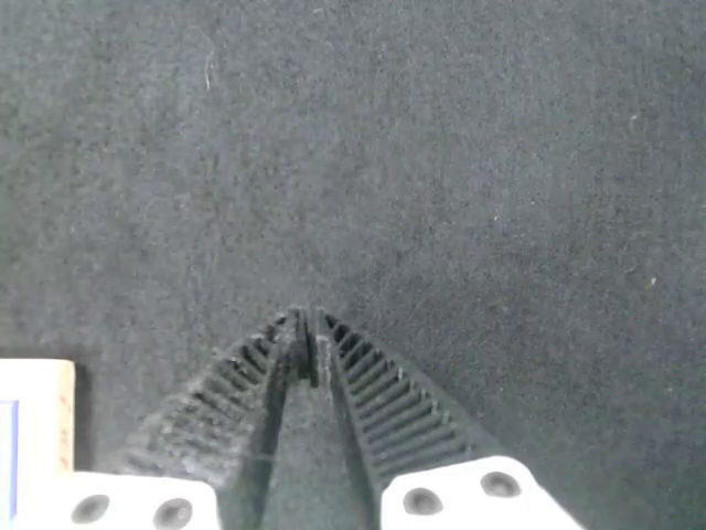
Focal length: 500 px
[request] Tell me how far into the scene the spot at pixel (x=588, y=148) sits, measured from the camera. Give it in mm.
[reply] 145 mm.
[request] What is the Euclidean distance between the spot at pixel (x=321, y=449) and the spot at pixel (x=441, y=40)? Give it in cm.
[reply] 12.2 cm.
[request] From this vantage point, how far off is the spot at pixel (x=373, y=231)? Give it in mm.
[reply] 143 mm.
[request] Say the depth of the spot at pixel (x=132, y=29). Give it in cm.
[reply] 14.7 cm.
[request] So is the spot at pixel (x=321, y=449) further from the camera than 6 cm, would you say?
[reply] Yes.
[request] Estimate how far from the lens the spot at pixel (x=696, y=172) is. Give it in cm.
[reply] 14.5 cm.
